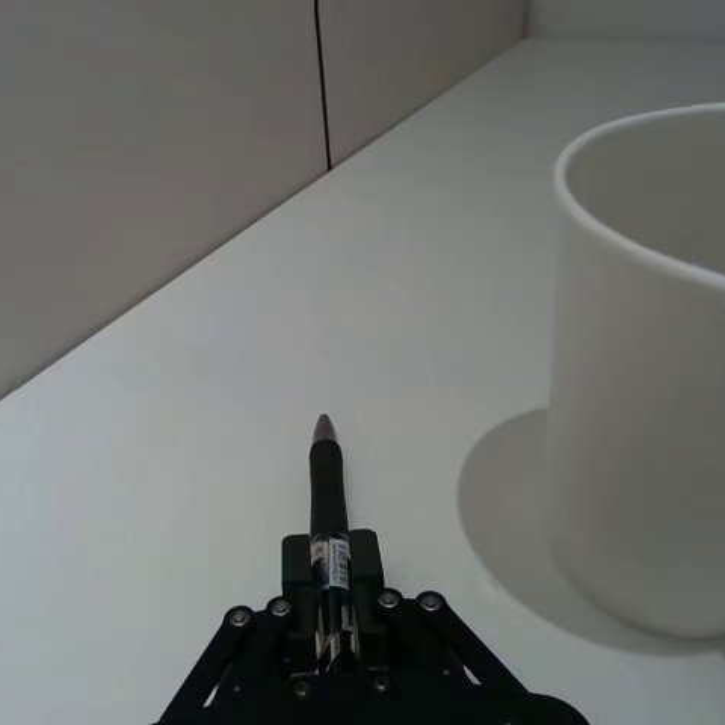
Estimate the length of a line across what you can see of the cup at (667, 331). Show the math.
Physical size ≈ 12.8 cm
Opposite edges: (667, 111), (667, 632)
Apparent size = 632 − 111 = 521 px
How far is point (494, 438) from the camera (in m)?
0.22
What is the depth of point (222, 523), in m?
0.20
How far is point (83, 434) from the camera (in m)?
0.24
